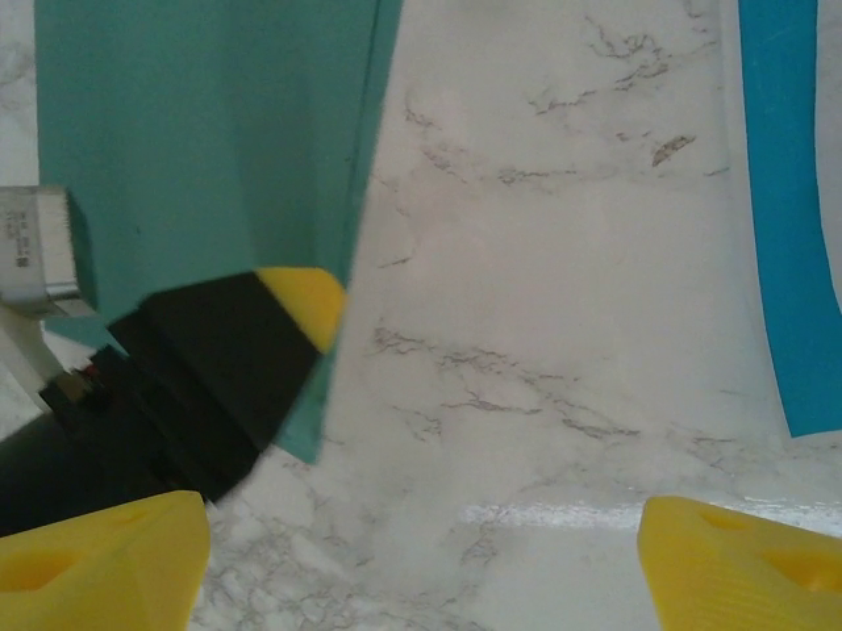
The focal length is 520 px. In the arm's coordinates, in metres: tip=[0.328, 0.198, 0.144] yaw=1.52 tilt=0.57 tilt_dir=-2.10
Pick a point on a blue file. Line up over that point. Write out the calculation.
Blue file: at (790, 197)
Spot straight below the gripper: (588, 359)
Gap right in the image ≈ 0.060 m
Gap up in the image ≈ 0.061 m
Image right, in the arm's axes = (cos(yaw), sin(yaw)) = (cos(1.52), sin(1.52)) = (0.051, 0.999)
Image up, in the arm's axes = (-sin(yaw), cos(yaw)) = (-0.999, 0.051)
Move = gap right × image right + gap up × image up = 0.060 × (0.051, 0.999) + 0.061 × (-0.999, 0.051) = (-0.058, 0.063) m
New position = tip + move = (0.328, 0.198) + (-0.058, 0.063) = (0.270, 0.261) m
Distance to move = √((-0.058)² + 0.063²) = 0.086 m
Already lined up (within 0.02 m)? 0.086 ≥ 0.02, so no
